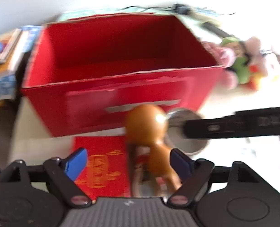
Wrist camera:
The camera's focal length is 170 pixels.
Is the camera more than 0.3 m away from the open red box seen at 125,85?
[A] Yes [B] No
B
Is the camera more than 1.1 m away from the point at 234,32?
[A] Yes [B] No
B
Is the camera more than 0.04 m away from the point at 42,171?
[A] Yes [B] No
A
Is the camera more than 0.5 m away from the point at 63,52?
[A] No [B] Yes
A
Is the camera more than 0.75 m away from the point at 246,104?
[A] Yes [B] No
B
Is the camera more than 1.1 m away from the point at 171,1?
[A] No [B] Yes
A
